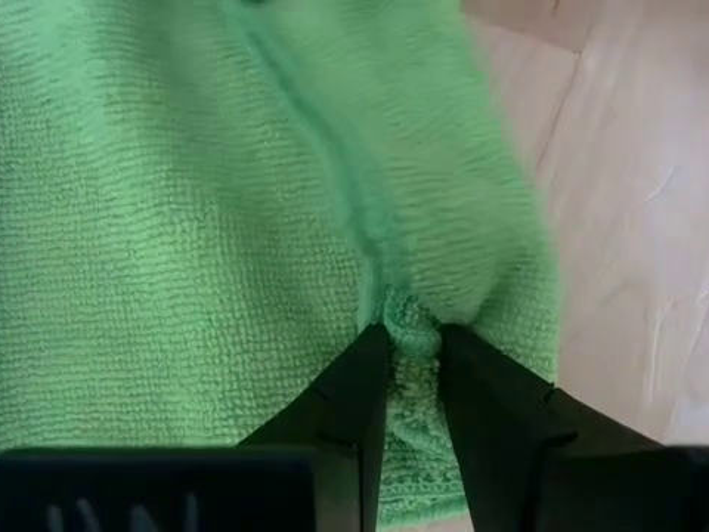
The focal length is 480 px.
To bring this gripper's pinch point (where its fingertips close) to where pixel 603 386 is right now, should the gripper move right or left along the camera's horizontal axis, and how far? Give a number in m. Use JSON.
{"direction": "right", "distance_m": 0.048}

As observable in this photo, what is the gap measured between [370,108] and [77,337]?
88 mm

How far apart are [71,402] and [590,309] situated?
0.125 metres

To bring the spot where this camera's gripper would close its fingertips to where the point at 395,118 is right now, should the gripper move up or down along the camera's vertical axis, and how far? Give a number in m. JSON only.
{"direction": "up", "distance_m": 0.054}

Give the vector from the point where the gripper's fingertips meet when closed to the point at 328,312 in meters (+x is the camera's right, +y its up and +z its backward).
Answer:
(-0.018, 0.010, -0.001)

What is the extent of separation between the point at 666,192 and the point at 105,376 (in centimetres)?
14.0

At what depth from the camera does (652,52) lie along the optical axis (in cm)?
11.3

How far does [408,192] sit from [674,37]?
7.5 cm

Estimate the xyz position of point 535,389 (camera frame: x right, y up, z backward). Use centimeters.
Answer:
(2.8, -1.9, -7.4)

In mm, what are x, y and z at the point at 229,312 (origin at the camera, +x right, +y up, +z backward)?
(-28, -11, -108)

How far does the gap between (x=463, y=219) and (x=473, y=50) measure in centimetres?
4.3

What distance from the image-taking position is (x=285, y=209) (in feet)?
0.370

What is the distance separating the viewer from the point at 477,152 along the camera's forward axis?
0.110 m

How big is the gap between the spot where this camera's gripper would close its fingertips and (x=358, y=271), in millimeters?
22

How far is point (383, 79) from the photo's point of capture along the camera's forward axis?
0.112 m

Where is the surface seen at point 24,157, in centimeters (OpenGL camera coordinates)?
(-8.0, 2.6, -11.7)

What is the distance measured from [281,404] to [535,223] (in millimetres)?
70

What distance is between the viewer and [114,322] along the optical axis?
0.114 meters

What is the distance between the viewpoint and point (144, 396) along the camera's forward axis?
11.2 centimetres

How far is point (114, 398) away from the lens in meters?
0.112

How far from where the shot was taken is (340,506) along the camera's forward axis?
0.142 ft

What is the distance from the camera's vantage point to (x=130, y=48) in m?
0.111
